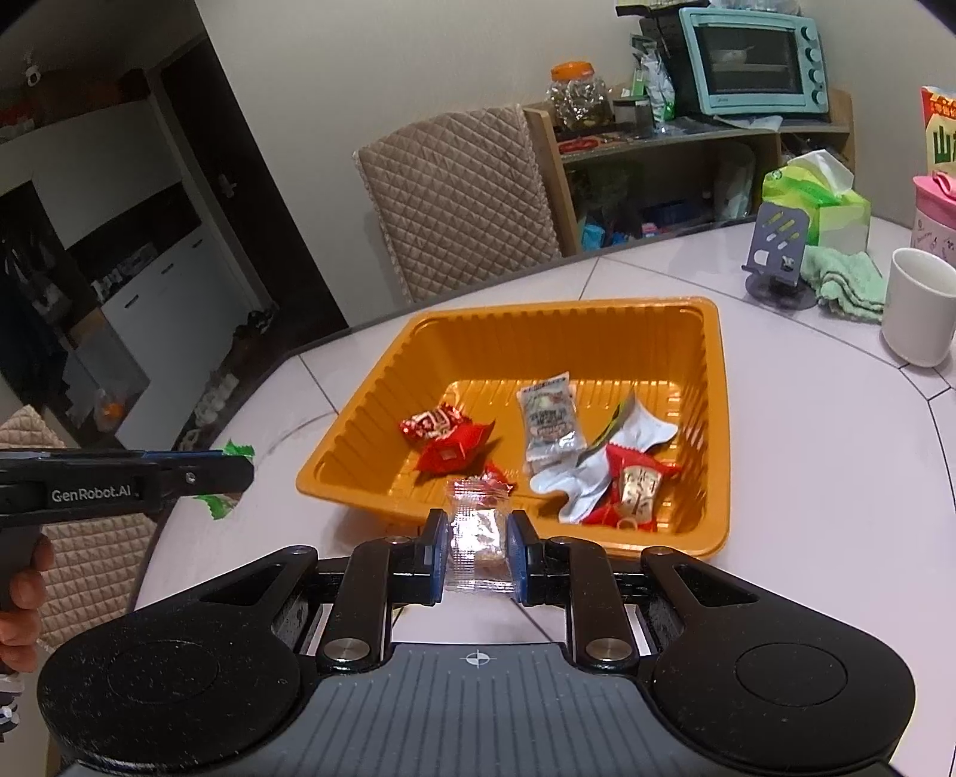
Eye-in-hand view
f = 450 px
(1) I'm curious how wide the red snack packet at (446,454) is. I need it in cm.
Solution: 2.9 centimeters.
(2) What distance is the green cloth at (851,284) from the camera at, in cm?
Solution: 31.6 centimeters.
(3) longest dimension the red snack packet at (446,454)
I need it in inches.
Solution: 2.6 inches.
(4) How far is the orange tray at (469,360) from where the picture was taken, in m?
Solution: 0.422 meters.
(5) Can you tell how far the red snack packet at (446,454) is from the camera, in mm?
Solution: 338 millimeters.
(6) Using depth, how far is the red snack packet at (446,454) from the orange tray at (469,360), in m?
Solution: 0.118 meters.
